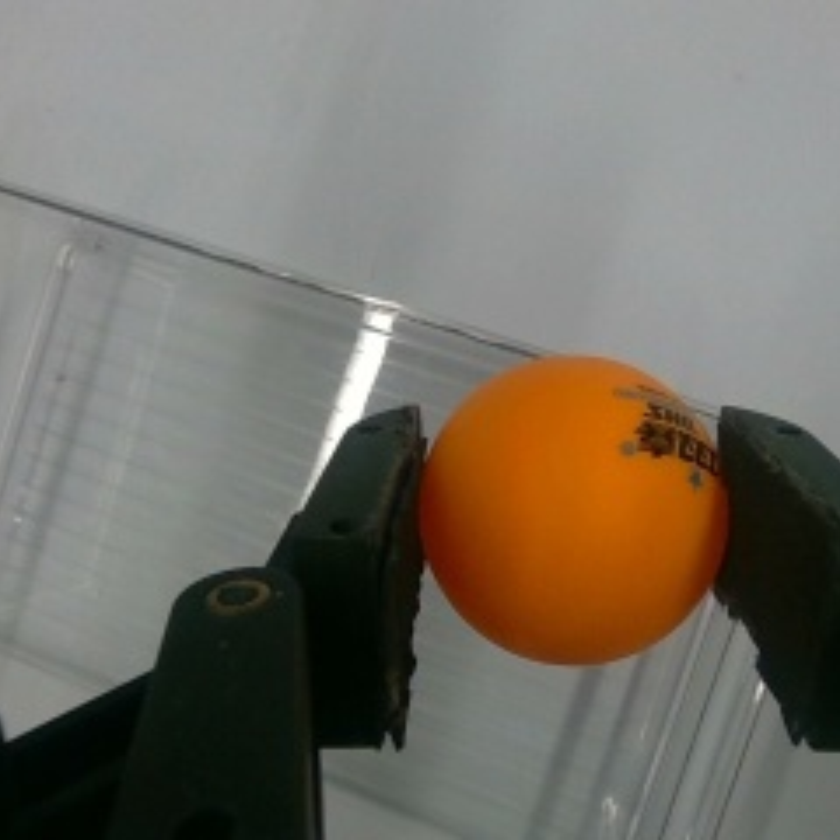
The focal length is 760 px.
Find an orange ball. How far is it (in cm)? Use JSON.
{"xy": [572, 495], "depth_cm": 7.6}
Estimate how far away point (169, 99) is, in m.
0.28
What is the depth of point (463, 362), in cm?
25.2
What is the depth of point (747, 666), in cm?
23.4
